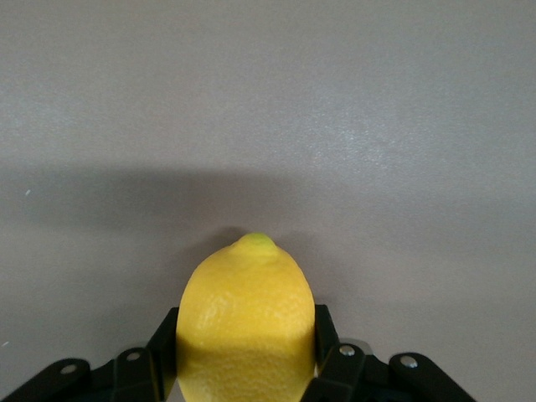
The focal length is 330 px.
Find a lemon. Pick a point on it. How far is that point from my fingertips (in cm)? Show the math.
Where the fingertips would meet: at (248, 320), depth ≈ 16.4 cm
Lemon: at (246, 318), depth ≈ 12.3 cm
Ahead = object depth − fingertip depth = 12.3 − 16.4 = -4.1 cm
Right of the fingertips ≈ 0.2 cm
Down from the fingertips ≈ -1.5 cm
Straight-line distance = √(ahead² + right² + down²) = √((-4.1)² + 0.2² + (-1.5)²) = 4.4 cm
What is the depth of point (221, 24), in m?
0.154
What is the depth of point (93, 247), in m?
0.165
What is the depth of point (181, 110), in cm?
15.8
